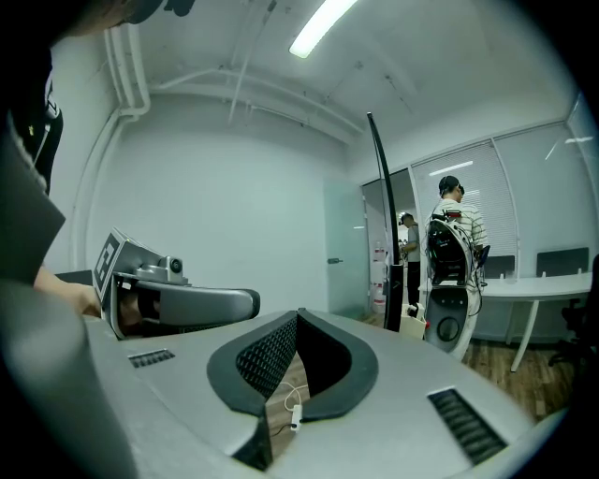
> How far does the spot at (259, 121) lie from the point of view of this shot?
6.0 ft
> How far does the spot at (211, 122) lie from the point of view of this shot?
4.8 ft
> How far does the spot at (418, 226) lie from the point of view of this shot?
5.4 ft
